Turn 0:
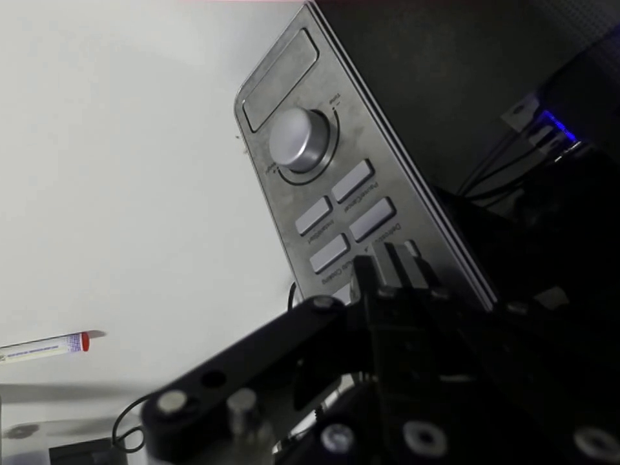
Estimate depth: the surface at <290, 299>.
Around 62.8 centimeters.
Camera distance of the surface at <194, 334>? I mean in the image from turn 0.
Around 61.8 centimeters.
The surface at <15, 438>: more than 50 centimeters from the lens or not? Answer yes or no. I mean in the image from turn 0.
Yes.
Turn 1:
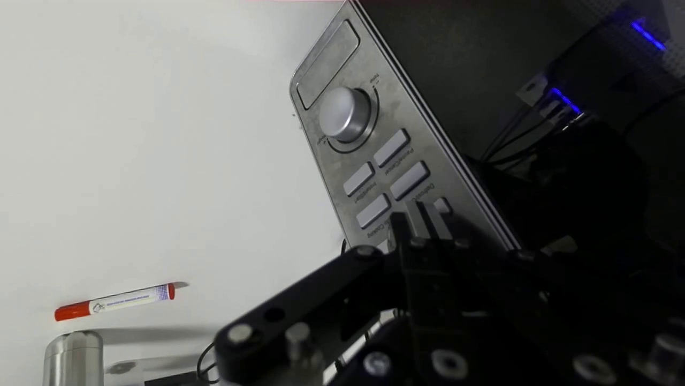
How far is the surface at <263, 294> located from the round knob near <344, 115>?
Around 52.2 centimeters.
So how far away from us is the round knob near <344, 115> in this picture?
Around 20.7 centimeters.
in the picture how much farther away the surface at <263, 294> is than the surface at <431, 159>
Around 48.2 centimeters.
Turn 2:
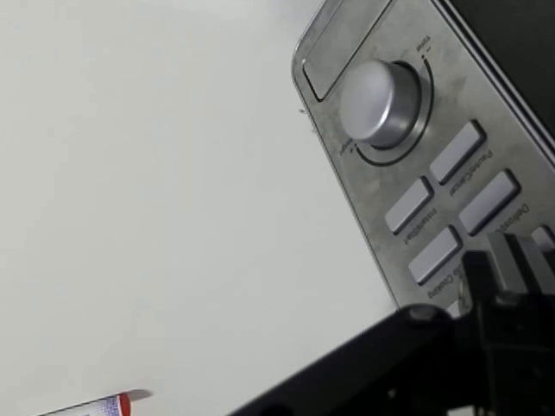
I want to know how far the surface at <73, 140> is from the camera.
Around 30.8 centimeters.
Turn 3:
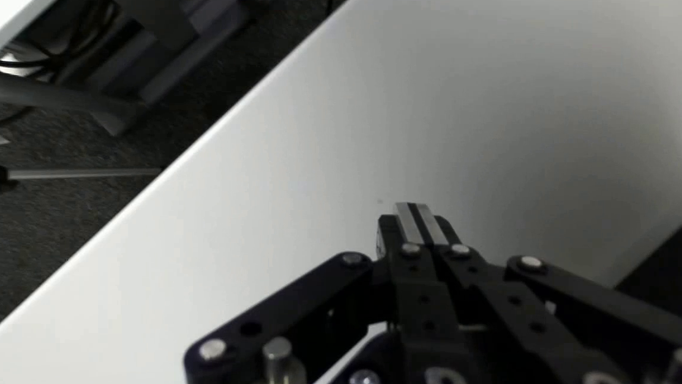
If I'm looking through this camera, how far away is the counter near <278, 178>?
Around 27.1 centimeters.
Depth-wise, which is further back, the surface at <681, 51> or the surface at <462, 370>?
The surface at <681, 51>.
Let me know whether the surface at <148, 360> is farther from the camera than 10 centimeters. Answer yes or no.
Yes.
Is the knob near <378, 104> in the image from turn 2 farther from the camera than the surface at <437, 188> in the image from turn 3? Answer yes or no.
No.
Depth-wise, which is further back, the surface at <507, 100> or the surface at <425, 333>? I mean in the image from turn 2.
The surface at <507, 100>.
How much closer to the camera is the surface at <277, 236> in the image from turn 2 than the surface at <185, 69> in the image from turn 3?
56.0 centimeters.
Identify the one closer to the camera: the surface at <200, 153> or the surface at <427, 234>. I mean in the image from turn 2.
The surface at <427, 234>.
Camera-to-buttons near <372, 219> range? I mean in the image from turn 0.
Around 19.0 centimeters.
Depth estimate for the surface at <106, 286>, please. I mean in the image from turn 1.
Around 46.0 centimeters.
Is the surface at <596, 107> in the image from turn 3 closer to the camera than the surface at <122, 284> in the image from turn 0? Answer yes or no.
Yes.
